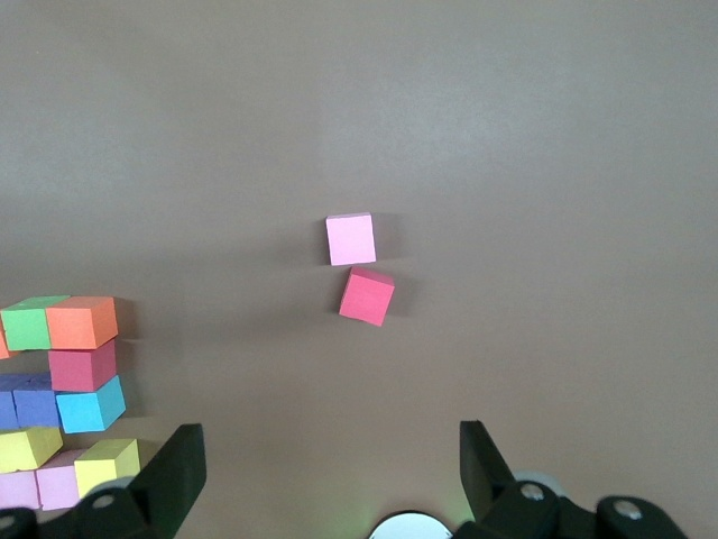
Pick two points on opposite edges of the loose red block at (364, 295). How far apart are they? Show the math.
Real span ~ 6.3 cm
Endpoints: (344, 289), (389, 303)
Apparent span = sqrt((389 - 344)**2 + (303 - 289)**2) = 47 px
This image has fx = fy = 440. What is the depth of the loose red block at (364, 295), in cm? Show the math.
Distance from the camera = focal length * real span / apparent span = 440 * 6.3 / 47 = 59.0 cm
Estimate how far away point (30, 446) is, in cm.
63.1
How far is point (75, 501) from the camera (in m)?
0.647
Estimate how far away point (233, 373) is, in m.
0.670
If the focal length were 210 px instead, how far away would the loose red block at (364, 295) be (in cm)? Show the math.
Distance from the camera = focal length * real span / apparent span = 210 * 6.3 / 47 = 28.1 cm
